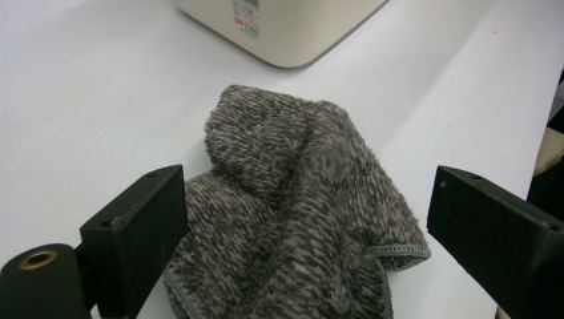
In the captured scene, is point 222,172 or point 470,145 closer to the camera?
point 222,172

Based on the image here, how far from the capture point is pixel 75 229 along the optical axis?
0.17 m

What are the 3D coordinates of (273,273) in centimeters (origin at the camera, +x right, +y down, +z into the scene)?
(-0.3, 3.8, 9.6)

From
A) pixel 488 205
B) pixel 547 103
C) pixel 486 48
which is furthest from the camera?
pixel 486 48

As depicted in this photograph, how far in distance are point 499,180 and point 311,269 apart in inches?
7.57

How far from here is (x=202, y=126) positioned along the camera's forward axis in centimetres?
21.8

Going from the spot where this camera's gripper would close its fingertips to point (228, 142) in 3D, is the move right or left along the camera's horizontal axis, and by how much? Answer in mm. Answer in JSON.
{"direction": "left", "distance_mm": 38}

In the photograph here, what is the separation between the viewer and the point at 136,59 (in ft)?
0.83

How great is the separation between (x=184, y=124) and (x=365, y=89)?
15.3cm

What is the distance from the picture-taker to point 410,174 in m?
0.21

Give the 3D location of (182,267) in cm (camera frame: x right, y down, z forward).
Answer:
(-4.3, 4.7, 12.4)

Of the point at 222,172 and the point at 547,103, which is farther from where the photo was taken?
the point at 547,103

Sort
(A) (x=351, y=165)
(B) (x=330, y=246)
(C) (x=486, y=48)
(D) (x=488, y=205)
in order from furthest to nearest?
(C) (x=486, y=48)
(A) (x=351, y=165)
(B) (x=330, y=246)
(D) (x=488, y=205)

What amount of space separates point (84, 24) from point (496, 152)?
0.38m

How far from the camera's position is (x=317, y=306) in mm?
85

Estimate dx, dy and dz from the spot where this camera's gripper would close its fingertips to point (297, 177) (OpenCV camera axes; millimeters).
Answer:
(-3, 1, 19)

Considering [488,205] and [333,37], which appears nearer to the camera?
[488,205]

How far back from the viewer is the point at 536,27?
1.030ft

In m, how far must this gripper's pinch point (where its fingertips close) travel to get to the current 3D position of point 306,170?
0.004

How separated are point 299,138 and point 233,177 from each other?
0.04 m

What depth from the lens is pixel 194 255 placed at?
0.418 feet

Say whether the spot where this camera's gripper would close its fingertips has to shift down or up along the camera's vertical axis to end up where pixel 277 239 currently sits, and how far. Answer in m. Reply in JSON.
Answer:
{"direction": "down", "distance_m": 0.024}

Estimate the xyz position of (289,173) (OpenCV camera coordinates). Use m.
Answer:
(0.004, 0.007, 0.151)

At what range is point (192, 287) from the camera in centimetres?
12.0

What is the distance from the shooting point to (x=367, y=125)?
0.749 feet

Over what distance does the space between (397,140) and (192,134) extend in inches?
6.12

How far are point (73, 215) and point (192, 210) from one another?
0.315 feet
